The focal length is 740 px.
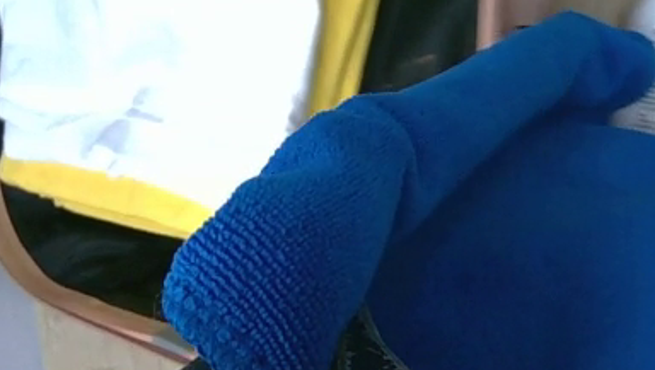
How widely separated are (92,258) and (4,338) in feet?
0.822

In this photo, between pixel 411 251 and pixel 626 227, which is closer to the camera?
pixel 411 251

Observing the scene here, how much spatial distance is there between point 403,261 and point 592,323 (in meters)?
0.050

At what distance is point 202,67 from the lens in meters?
0.395

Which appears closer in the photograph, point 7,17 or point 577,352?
point 577,352

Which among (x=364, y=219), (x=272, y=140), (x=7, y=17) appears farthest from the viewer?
(x=7, y=17)

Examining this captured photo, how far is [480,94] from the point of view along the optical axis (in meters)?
0.173

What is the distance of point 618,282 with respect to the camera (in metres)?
0.185

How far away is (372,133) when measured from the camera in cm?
13.3

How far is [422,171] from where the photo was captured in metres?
0.146

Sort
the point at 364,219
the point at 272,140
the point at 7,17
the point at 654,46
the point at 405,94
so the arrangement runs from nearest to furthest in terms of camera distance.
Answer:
the point at 364,219
the point at 405,94
the point at 654,46
the point at 272,140
the point at 7,17

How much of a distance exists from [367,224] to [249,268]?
0.96 inches

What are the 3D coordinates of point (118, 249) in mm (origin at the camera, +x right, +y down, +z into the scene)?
(-152, 46, 543)

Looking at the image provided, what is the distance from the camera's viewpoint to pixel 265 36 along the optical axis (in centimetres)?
36.1

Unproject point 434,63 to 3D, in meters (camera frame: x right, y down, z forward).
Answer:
(0.060, -0.069, 0.411)

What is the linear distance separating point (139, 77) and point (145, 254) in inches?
6.18

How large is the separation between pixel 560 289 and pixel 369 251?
8.2cm

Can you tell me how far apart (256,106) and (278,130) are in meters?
0.021

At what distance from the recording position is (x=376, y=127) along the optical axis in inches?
5.35

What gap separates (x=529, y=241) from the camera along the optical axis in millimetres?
185

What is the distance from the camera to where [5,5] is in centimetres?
49.0

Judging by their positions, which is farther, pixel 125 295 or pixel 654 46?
pixel 125 295

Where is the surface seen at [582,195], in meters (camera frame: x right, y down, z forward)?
(0.070, 0.002, 0.201)
